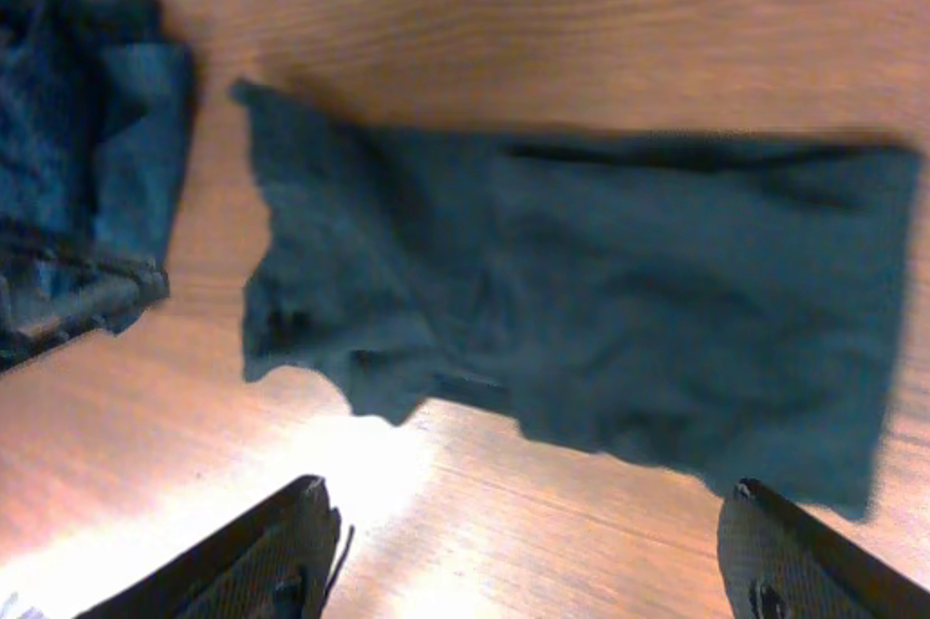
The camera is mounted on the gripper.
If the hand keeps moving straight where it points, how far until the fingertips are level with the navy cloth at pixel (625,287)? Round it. 16cm.
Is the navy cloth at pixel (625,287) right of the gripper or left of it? Right.
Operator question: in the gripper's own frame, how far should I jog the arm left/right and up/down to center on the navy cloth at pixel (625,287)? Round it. 4cm right, 3cm down.
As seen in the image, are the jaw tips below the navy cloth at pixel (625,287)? Yes.
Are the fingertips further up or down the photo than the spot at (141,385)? Down.
